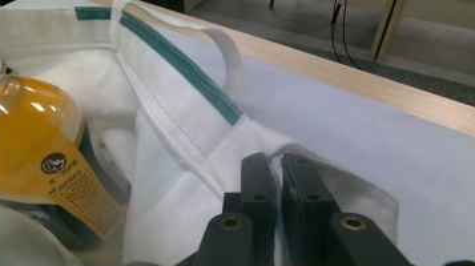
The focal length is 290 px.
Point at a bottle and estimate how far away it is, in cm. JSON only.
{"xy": [33, 168], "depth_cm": 12.5}
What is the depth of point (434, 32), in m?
1.516
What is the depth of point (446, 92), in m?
1.250
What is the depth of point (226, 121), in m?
0.142
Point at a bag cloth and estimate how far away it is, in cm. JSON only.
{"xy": [177, 133], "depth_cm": 14.6}
